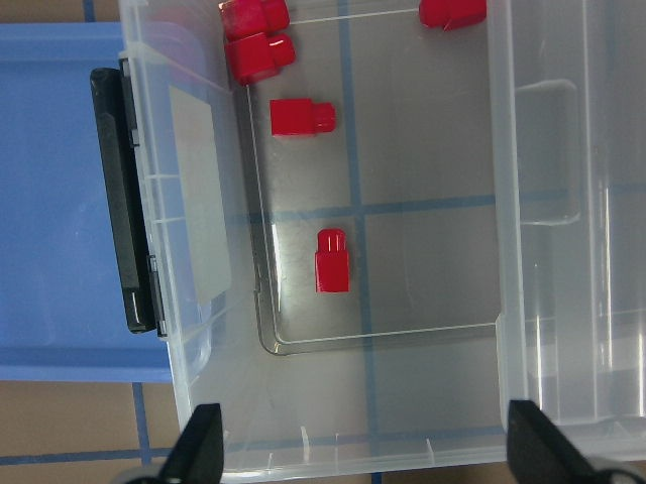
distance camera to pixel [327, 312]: 0.468 m
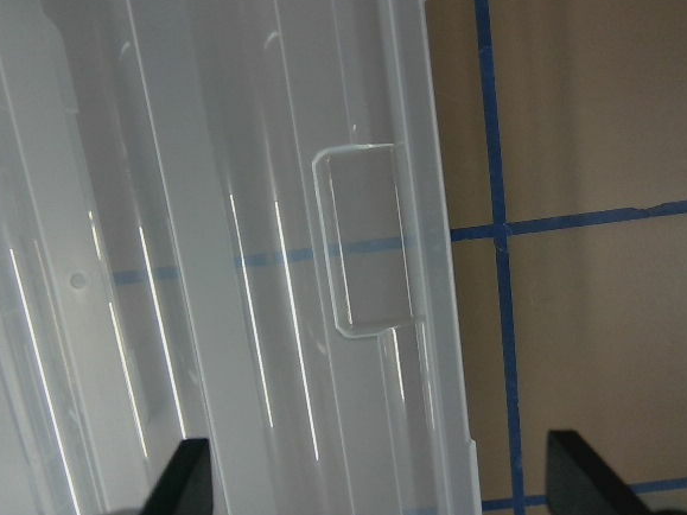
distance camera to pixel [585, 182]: 0.420 m
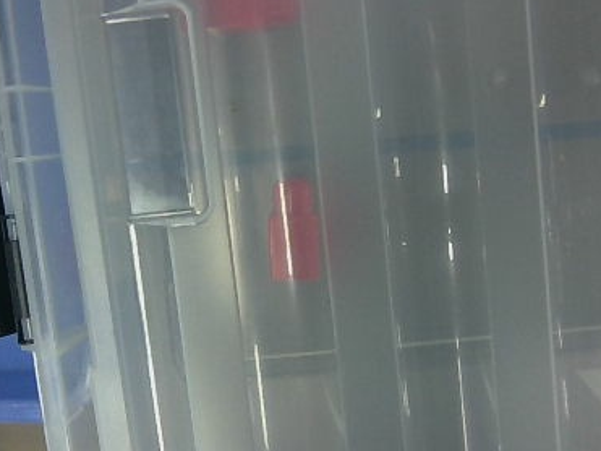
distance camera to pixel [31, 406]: 0.463 m
